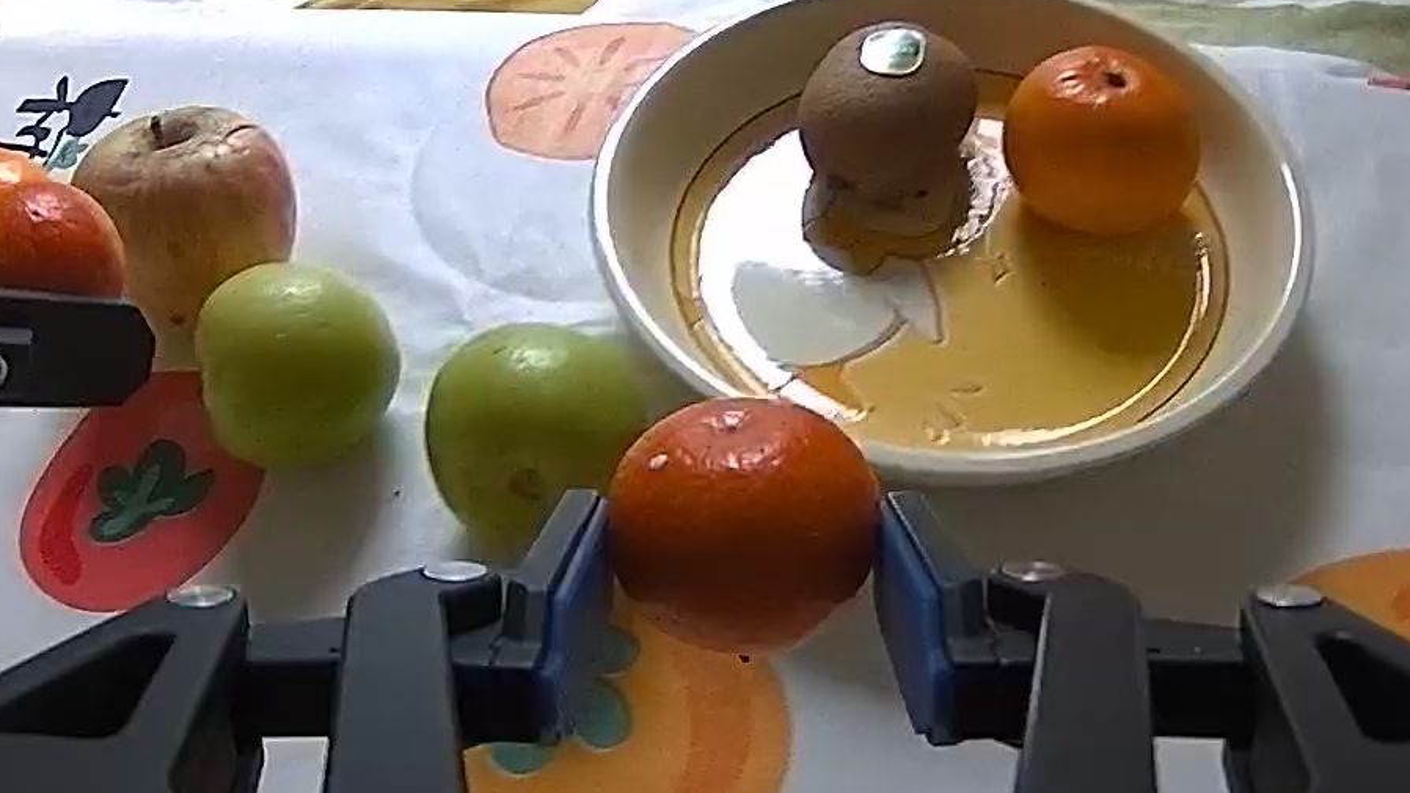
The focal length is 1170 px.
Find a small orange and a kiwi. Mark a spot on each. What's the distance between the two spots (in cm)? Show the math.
Small orange: at (1101, 135), depth ≈ 30.6 cm
Kiwi: at (884, 110), depth ≈ 32.8 cm
Difference in the image plane ≈ 5.7 cm
Depth difference = 32.8 - 30.6 = 2.2 cm
Distance = √(difference in the image plane² + depth difference²) = √(5.7² + 2.2²) = 6.1 cm
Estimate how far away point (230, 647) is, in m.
0.083
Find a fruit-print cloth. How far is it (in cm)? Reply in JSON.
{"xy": [402, 160], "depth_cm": 38.8}
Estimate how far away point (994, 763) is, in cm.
22.9
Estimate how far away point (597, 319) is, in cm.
32.9
